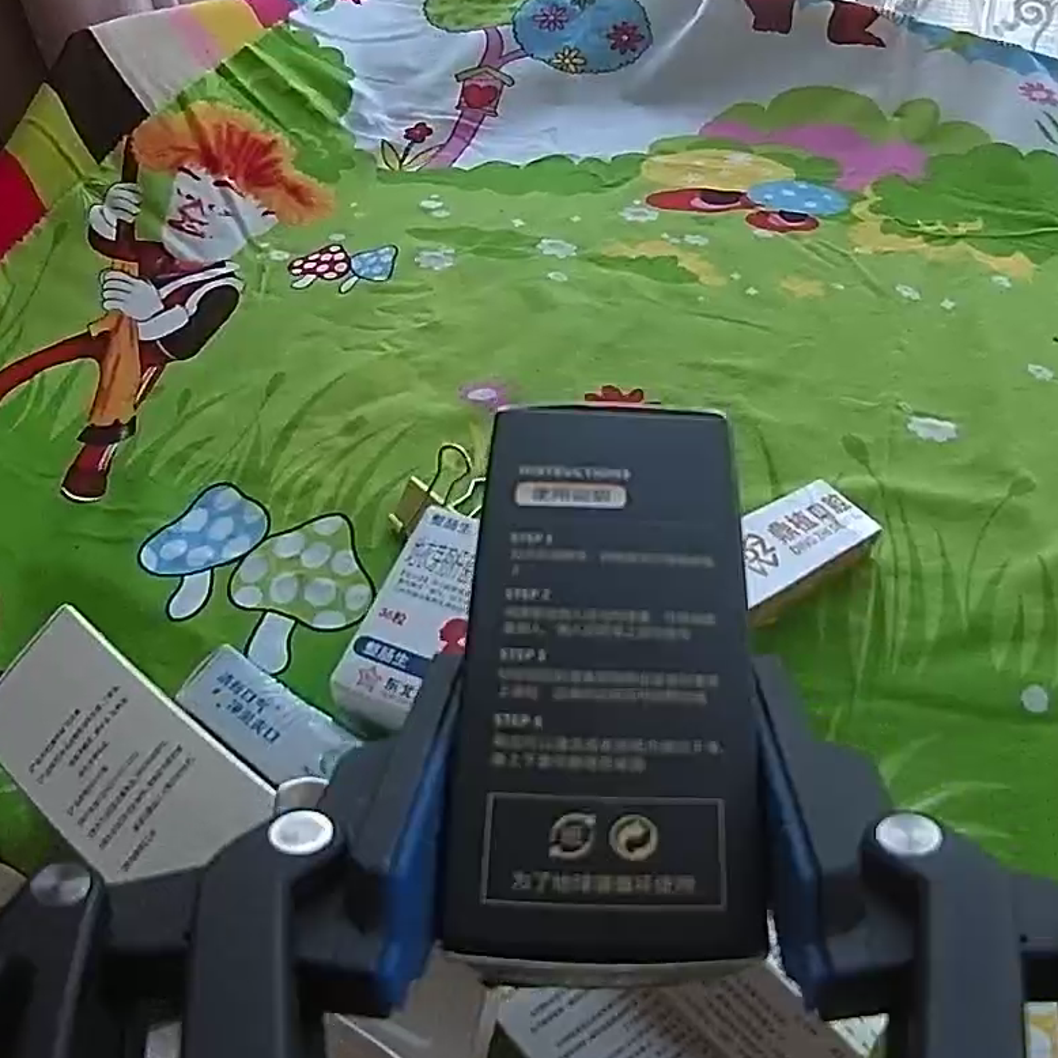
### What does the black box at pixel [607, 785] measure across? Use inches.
1.5 in, roughly.

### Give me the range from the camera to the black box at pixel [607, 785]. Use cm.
That's 9.4 cm.

